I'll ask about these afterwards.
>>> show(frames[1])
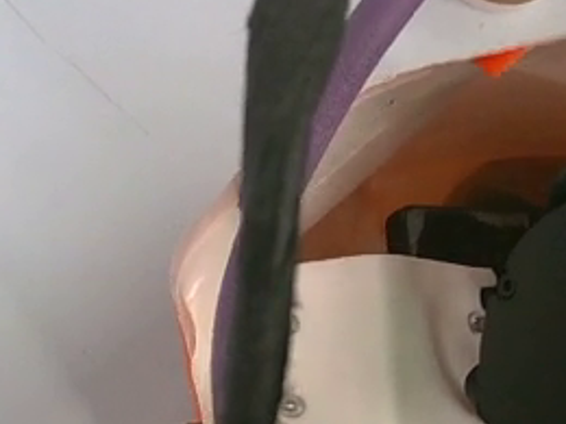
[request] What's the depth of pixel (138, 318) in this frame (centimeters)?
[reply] Approximately 40.0 centimeters.
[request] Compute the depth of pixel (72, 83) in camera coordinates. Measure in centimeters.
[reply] Approximately 42.9 centimeters.
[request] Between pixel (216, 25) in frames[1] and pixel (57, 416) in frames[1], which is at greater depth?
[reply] Pixel (216, 25) in frames[1].
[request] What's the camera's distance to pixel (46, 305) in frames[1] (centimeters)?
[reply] Approximately 39.6 centimeters.
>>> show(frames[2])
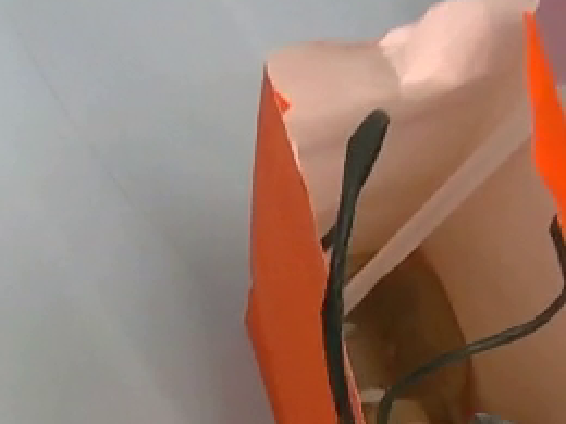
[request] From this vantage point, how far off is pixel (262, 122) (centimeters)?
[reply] Approximately 34.3 centimeters.
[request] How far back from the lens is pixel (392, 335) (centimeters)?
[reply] Approximately 52.9 centimeters.
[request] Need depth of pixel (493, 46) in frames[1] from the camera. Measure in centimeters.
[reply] Approximately 46.8 centimeters.
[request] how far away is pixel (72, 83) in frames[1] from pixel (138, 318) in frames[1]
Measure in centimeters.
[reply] Approximately 12.3 centimeters.
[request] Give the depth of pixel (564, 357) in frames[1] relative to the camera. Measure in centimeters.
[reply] Approximately 16.6 centimeters.
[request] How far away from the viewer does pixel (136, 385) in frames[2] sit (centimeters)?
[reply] Approximately 51.0 centimeters.
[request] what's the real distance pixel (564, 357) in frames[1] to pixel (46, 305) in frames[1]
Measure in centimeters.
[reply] Approximately 28.4 centimeters.
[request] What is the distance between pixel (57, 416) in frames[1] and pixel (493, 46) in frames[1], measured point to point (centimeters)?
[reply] Approximately 29.3 centimeters.
